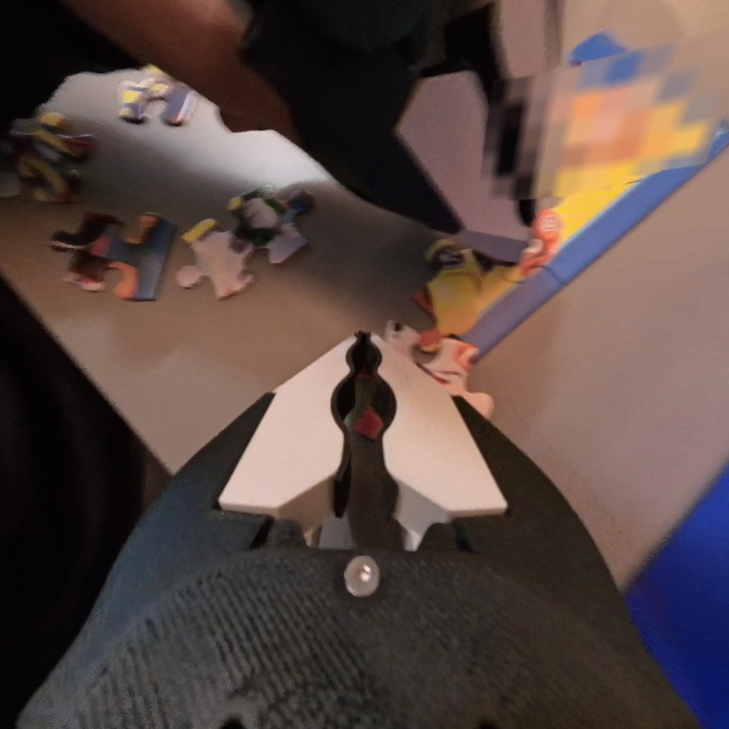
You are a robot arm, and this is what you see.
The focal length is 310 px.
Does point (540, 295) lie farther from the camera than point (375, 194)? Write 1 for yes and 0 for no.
1
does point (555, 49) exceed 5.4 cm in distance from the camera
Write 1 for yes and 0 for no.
1
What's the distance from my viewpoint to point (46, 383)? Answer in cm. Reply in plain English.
Its depth is about 20.2 cm.
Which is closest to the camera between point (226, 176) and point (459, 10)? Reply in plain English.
Should be point (459, 10).
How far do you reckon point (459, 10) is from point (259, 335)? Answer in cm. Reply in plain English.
Estimated: 13.8 cm.
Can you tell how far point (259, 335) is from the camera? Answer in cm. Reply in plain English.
That's 16.1 cm.
